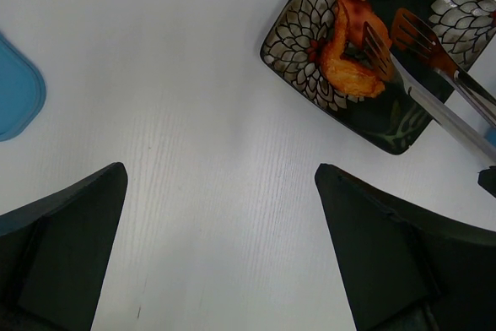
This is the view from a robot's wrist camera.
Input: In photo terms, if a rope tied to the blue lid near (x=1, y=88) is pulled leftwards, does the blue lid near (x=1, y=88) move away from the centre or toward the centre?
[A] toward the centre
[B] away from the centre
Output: B
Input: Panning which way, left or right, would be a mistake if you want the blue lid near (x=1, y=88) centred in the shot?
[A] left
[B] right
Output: B
